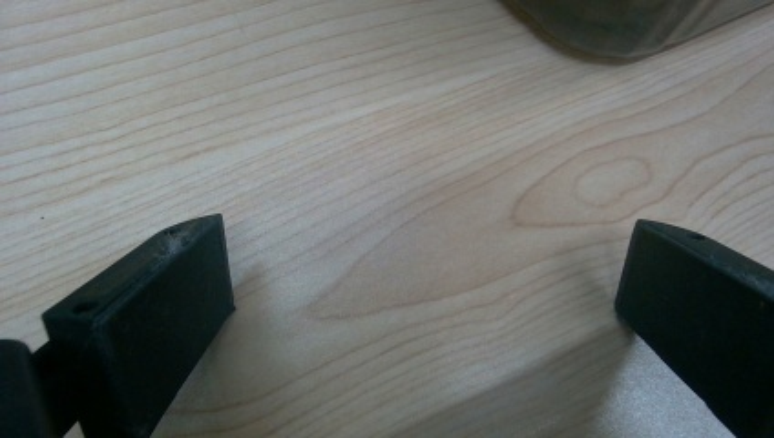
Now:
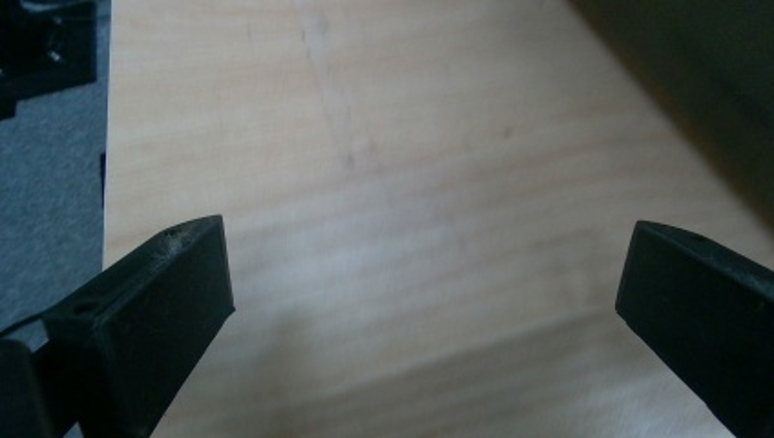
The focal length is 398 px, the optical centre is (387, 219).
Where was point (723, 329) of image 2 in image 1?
on the gripper
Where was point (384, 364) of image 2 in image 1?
[164, 111]
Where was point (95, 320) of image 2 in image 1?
on the gripper
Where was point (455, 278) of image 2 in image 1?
[235, 50]
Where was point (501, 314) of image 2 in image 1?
[272, 71]
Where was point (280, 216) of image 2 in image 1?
[82, 20]
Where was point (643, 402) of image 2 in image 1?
[382, 117]
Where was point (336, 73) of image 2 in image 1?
out of view
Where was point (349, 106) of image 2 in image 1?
out of view
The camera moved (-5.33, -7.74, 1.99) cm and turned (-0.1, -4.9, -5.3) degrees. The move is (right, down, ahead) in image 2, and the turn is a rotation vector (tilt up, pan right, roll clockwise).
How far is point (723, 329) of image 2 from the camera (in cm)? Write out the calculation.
In image 1: it moves with the camera, so can't triangulate
Estimated depth ≈ 6.3 cm
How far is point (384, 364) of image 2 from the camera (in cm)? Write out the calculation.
In image 1: (164, 111)
Lens distortion: small
With the camera's turn undone = (164, 111) rotated by (0.1, 4.9, 5.3) degrees = (217, 97)
Parallax in y = 97 - 364 = -267 px
Pixels from centre = 97 - 219 = -122 px
Depth = (focal length · move down - pixels from centre · move ahead) / parallax = (398 · (-7.74) - (-122) · 1.99) / (-267) = (-3080.52 - (-242.78)) / (-267) = -2837.74 / (-267) = 10.6 cm
